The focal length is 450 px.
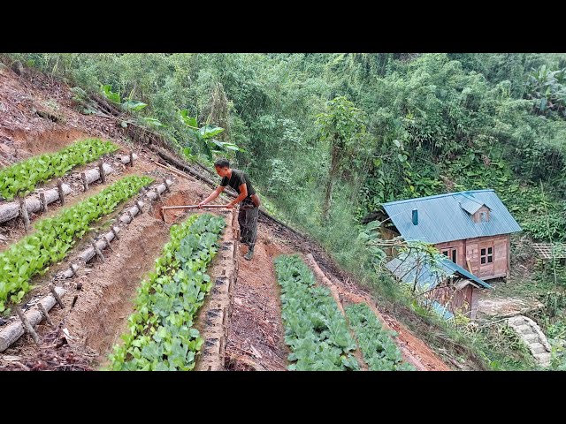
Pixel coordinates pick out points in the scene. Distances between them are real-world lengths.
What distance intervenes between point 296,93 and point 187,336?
11985 mm

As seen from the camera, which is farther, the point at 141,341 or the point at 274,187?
the point at 274,187

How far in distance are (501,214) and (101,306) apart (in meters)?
18.1

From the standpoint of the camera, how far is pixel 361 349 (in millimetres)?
5492

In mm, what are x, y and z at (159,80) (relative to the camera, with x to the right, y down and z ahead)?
(-3779, -4023, 13750)

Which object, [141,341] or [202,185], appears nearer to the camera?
[141,341]

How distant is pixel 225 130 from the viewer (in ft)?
40.2

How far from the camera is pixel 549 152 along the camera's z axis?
76.6 feet

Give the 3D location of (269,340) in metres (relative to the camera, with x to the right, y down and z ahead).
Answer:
(-0.16, 1.49, 5.19)

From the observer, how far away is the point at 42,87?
10.1 metres

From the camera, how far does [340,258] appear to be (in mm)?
10484

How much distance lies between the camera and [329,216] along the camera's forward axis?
47.1ft

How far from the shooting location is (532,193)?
917 inches

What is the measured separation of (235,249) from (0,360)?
3.73m

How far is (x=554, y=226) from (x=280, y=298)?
766 inches

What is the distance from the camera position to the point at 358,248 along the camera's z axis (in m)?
11.3

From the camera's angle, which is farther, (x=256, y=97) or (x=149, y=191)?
(x=256, y=97)

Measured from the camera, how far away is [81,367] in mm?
3475

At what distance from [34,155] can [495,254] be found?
17353mm

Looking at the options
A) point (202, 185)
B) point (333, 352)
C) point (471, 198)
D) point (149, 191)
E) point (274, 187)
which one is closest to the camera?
point (333, 352)

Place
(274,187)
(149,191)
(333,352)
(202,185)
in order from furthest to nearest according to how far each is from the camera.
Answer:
1. (274,187)
2. (202,185)
3. (149,191)
4. (333,352)

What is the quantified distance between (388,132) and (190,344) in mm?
18069

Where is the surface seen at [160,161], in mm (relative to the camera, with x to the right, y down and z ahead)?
(-2861, -1188, 10484)
